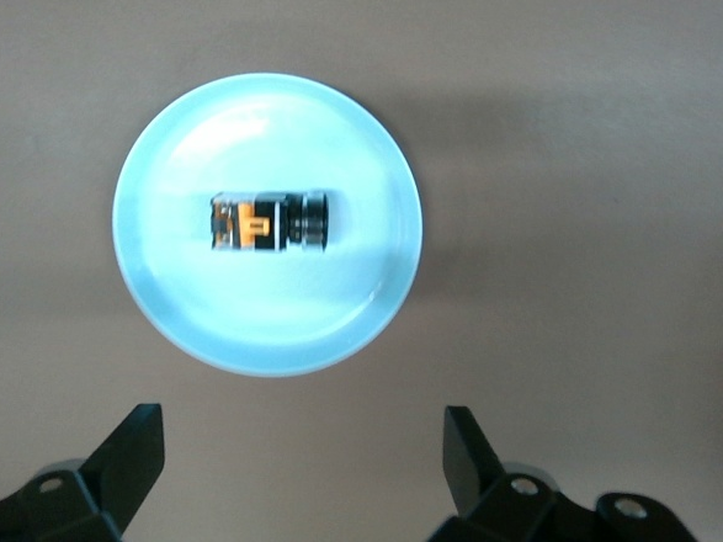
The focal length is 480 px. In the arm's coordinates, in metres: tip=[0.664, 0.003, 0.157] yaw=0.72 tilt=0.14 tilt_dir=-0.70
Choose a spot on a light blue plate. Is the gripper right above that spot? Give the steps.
Light blue plate: at (288, 313)
Going straight down, the gripper lands at: (312, 293)
Offset right in the image ≈ -0.015 m
Offset up in the image ≈ -0.014 m
Image right, in the arm's axes = (cos(yaw), sin(yaw)) = (cos(0.72), sin(0.72)) = (0.752, 0.659)
Image up, in the arm's axes = (-sin(yaw), cos(yaw)) = (-0.659, 0.752)
Move = offset right * image right + offset up * image up = -0.015 * (0.752, 0.659) + (-0.014) * (-0.659, 0.752) = (-0.002, -0.020) m
New position = tip + move = (0.664, 0.003) + (-0.002, -0.020) = (0.662, -0.017) m
Length of the move = sqrt((-0.002)^2 + (-0.020)^2) = 0.02010 m
Lined up (within 0.02 m)? 0.02010 >= 0.02, so no
